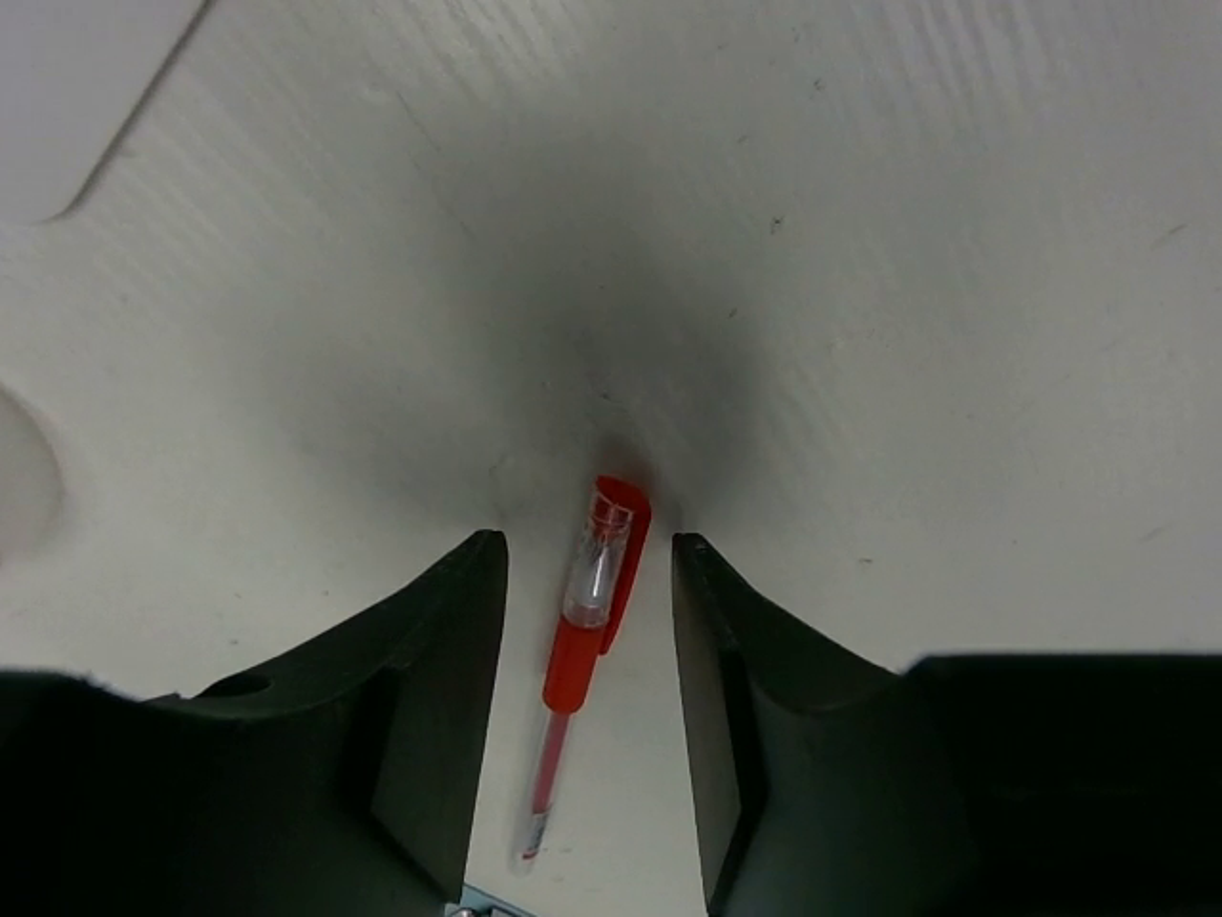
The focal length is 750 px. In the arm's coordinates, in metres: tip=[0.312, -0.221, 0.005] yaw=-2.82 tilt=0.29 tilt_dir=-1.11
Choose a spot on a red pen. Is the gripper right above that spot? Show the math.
Red pen: pixel (589, 612)
Going straight down, the gripper lands at: (588, 538)
Offset right in the image ≈ -0.001 m
Offset up in the image ≈ -0.018 m
Image right, in the arm's axes = (cos(yaw), sin(yaw)) = (cos(-2.82), sin(-2.82)) = (-0.949, -0.316)
Image up, in the arm's axes = (-sin(yaw), cos(yaw)) = (0.316, -0.949)
Move = offset right * image right + offset up * image up = -0.001 * (-0.949, -0.316) + (-0.018) * (0.316, -0.949) = (-0.005, 0.017) m
Target = tip + move = (0.312, -0.221) + (-0.005, 0.017) = (0.307, -0.204) m
Distance to move = sqrt((-0.005)^2 + 0.017^2) = 0.018 m
Lined up (within 0.02 m)? 0.018 < 0.02, so yes
